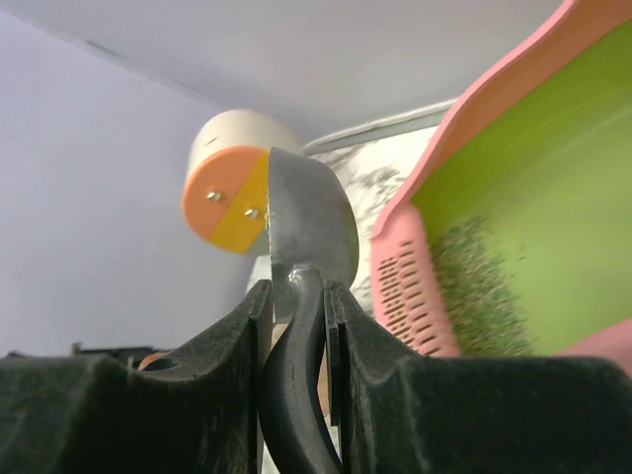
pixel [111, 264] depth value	84 cm
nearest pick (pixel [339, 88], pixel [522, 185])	pixel [522, 185]
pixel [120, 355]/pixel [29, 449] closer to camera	pixel [29, 449]
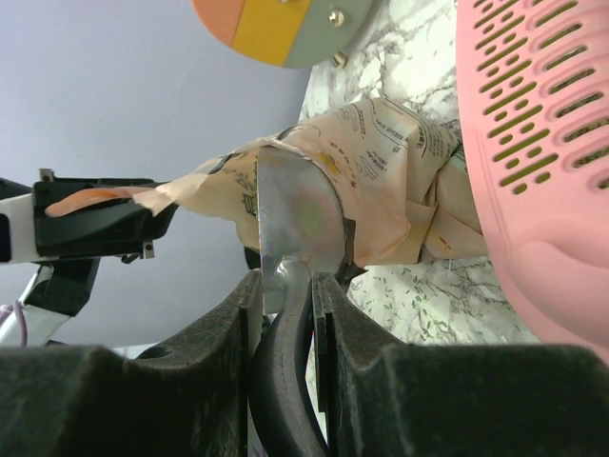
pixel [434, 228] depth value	29 cm
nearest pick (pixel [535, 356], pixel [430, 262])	pixel [535, 356]
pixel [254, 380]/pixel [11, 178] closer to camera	pixel [254, 380]
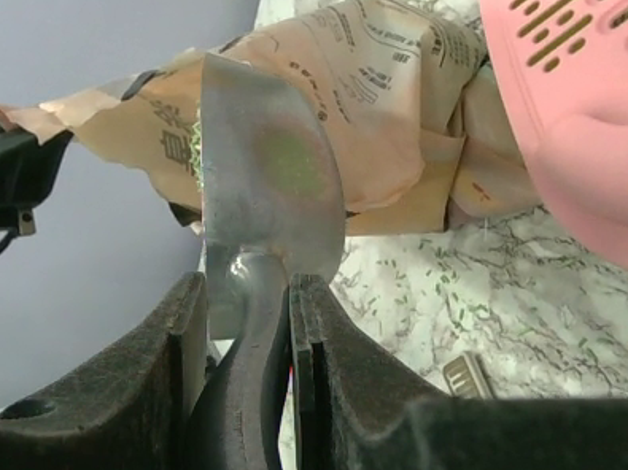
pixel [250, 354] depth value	11 cm
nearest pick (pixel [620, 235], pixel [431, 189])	pixel [620, 235]
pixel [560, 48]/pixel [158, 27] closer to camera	pixel [560, 48]
